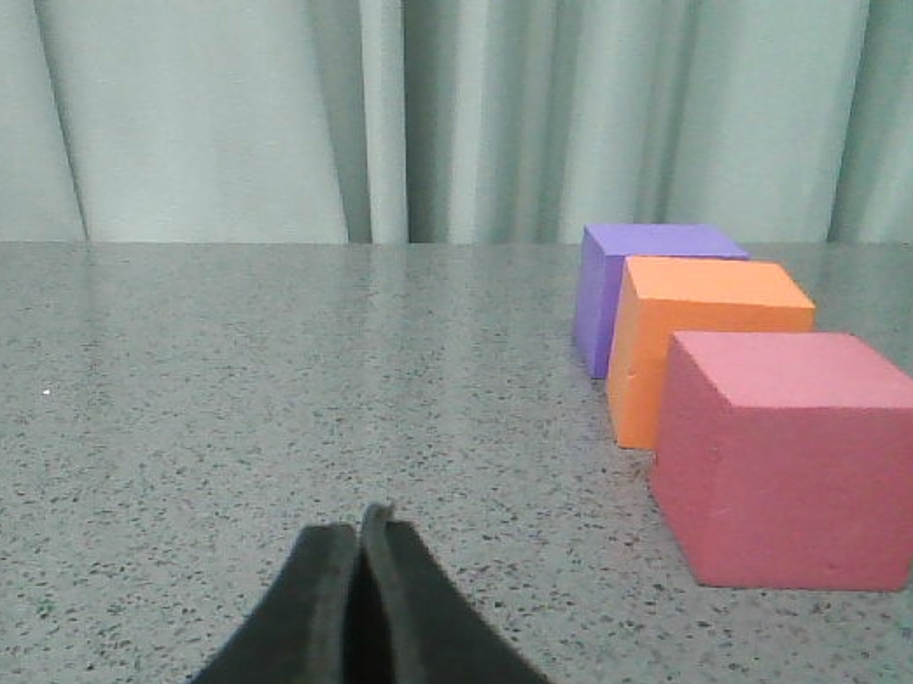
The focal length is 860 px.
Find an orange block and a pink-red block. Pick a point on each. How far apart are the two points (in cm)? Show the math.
Orange block: pixel (670, 293), depth ≈ 31.8 cm
Pink-red block: pixel (782, 471), depth ≈ 23.6 cm
Difference across the image ≈ 5.7 cm
Depth difference = 31.8 - 23.6 = 8.2 cm
Straight-line distance = √(difference across the image² + depth difference²) = √(5.7² + 8.2²) = 10.0 cm
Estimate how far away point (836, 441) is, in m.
0.232
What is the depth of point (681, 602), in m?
0.248
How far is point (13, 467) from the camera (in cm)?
32.6
